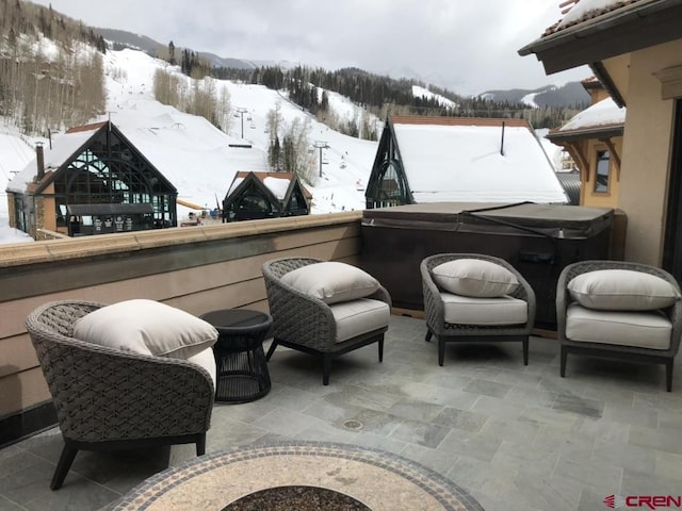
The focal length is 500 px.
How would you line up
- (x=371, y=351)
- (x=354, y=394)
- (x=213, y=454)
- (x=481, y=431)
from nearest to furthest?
1. (x=213, y=454)
2. (x=481, y=431)
3. (x=354, y=394)
4. (x=371, y=351)

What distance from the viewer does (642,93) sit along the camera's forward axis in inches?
199

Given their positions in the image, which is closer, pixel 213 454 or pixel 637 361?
pixel 213 454

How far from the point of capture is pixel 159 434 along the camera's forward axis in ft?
6.40

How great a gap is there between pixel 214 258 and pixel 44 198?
23.9m

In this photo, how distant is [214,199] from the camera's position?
4031 centimetres

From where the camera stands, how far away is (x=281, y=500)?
48.7 inches

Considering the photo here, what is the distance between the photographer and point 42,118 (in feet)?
138

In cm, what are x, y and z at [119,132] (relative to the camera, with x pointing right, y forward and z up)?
(-1123, 2545, 625)

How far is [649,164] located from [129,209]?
2501 cm

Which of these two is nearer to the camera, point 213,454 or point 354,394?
point 213,454

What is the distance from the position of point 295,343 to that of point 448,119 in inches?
726

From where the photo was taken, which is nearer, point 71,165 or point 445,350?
point 445,350

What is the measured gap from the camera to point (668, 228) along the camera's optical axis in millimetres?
4840

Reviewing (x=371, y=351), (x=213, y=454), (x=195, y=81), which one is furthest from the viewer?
(x=195, y=81)

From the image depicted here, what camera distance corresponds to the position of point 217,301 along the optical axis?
139 inches

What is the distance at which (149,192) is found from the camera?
27.0m

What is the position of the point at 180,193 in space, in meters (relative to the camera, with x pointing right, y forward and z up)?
(-13.19, 41.22, 5.13)

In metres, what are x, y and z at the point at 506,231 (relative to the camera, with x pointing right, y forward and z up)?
(1.41, 4.26, 0.20)

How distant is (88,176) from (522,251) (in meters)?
24.9

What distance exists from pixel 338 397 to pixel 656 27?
321 cm

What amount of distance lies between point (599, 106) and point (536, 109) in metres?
30.6

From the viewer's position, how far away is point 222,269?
3.54 meters
